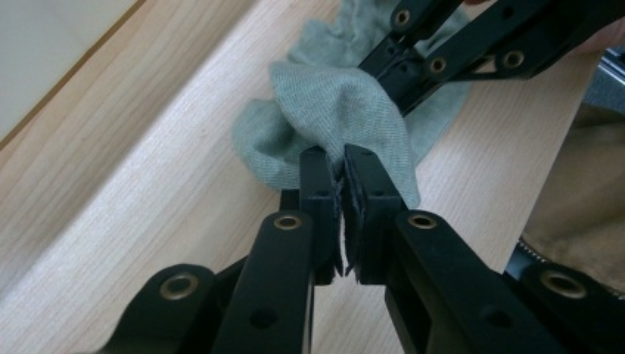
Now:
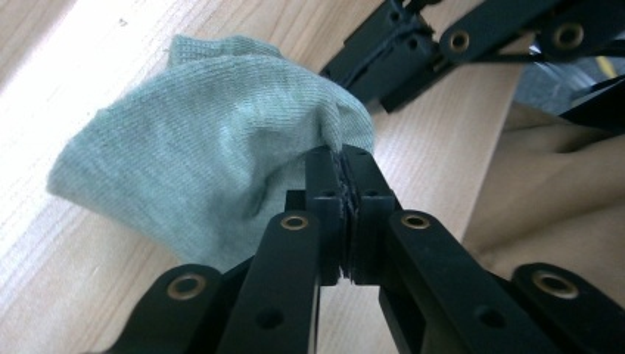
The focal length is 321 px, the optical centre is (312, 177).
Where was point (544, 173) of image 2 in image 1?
[621, 166]
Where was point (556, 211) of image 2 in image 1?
out of view
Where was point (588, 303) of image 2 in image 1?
on the gripper
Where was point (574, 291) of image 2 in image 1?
on the gripper
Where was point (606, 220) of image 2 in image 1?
out of view
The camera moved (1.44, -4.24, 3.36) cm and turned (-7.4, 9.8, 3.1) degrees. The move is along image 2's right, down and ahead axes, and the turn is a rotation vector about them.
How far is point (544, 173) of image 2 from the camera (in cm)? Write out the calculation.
Same point in image 1: (621, 166)
Lens distortion: small
With the camera's turn undone = (621, 166) rotated by (7.4, -9.8, -3.1) degrees = (531, 115)
Parallax in y = 115 - 173 = -58 px
Pixels from centre = 115 - 177 = -62 px
Depth = (focal length * move down - pixels from centre * move ahead) / parallax = (321 * (-4.24) - (-62) * 3.36) / (-58) = (-1361.04 - (-208.32)) / (-58) = -1152.72 / (-58) = 19.9 cm
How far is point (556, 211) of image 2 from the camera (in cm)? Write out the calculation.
Same point in image 1: out of view, so can't triangulate
Depth ~ 19.2 cm
